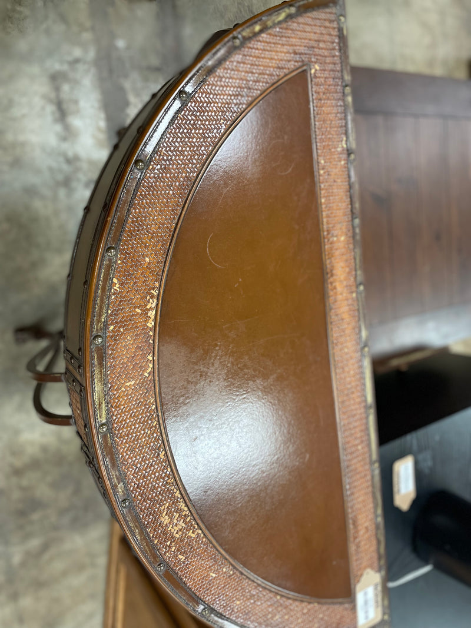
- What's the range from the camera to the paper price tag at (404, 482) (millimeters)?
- 868 mm
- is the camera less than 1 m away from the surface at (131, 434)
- yep
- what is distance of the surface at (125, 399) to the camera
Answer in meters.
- 0.612 m
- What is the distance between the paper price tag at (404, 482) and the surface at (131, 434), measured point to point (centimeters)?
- 44.7 cm
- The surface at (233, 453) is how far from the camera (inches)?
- 26.5 in
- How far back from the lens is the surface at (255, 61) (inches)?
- 25.1 in
